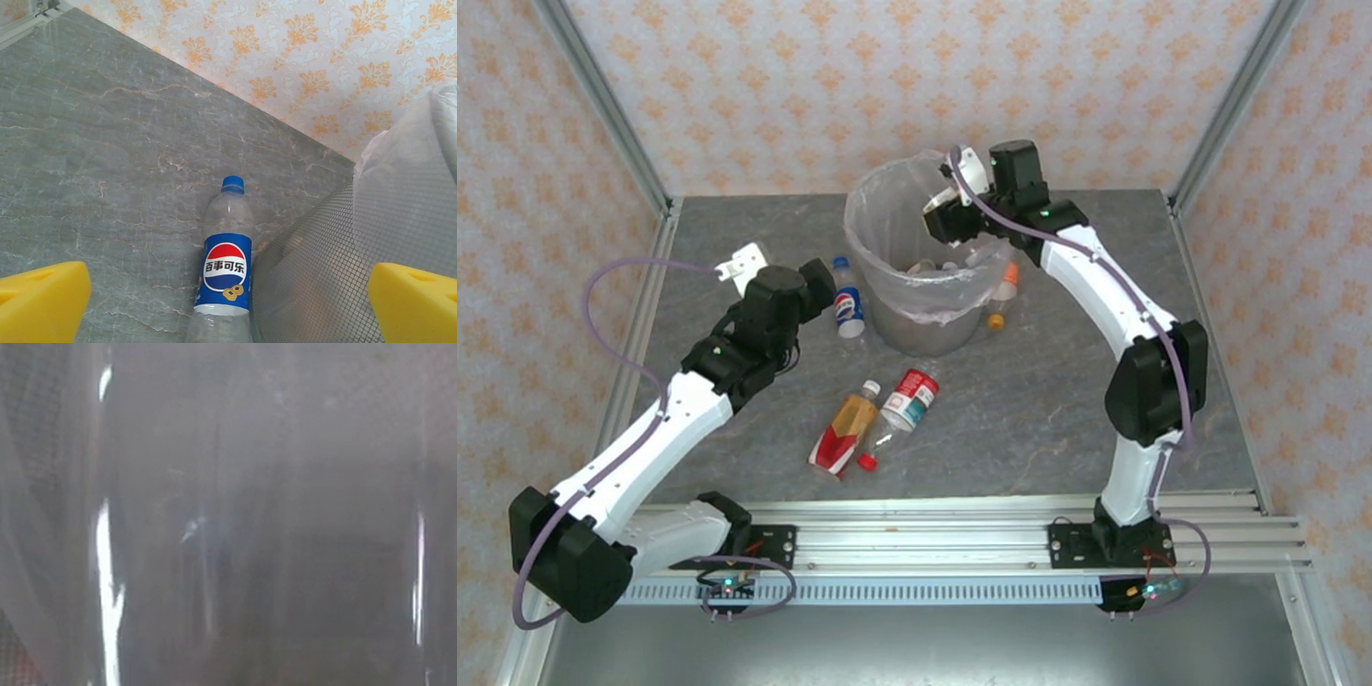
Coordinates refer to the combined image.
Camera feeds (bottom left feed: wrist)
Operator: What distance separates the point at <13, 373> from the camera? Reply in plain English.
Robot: About 17cm.
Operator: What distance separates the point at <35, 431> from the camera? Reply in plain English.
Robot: About 18cm.
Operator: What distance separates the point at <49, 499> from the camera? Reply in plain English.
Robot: About 20cm.
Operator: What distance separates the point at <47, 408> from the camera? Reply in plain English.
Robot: About 18cm.
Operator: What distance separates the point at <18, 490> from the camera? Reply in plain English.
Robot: About 19cm.
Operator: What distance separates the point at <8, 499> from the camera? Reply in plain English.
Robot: About 19cm.
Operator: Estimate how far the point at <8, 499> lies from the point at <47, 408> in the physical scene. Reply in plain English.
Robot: approx 3cm
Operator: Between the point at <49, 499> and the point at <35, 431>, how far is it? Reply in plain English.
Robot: Straight line: 2cm.
